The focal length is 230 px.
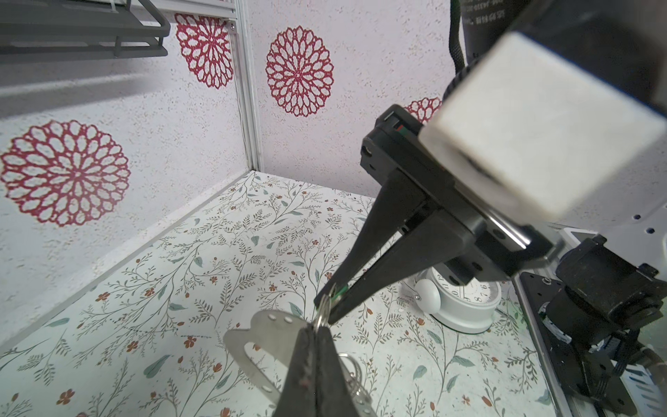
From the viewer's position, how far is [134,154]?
48.8cm

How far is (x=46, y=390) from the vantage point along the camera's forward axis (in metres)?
0.295

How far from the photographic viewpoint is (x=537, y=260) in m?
0.101

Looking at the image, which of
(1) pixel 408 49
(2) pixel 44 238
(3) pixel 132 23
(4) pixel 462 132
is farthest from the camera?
(1) pixel 408 49

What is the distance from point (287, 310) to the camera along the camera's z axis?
388 mm

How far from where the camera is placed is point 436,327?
1.198ft

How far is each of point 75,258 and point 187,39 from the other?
48.7 cm

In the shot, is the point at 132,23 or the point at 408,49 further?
the point at 408,49

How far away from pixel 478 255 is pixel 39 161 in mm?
573

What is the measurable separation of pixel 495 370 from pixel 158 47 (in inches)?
27.18

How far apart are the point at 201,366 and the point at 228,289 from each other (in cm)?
11.8

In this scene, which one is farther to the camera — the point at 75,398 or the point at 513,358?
the point at 513,358

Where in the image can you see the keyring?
(356, 359)

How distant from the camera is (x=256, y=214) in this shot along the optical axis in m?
0.597

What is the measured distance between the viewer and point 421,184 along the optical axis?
110mm

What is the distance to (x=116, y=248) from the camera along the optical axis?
490mm

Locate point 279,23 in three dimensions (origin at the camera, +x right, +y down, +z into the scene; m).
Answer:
(-0.089, -0.454, 0.617)

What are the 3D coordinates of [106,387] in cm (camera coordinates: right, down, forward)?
(-26.5, 21.9, 29.8)
